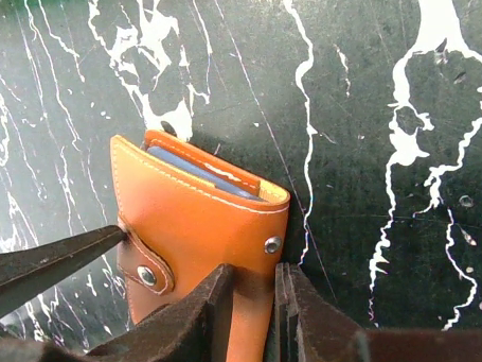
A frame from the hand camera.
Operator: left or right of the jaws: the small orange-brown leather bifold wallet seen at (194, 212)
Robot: left
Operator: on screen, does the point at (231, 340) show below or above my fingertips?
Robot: below
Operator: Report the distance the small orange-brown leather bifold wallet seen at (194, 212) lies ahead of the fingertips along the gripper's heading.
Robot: 14 mm
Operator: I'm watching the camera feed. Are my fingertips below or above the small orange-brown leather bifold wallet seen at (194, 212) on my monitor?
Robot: below
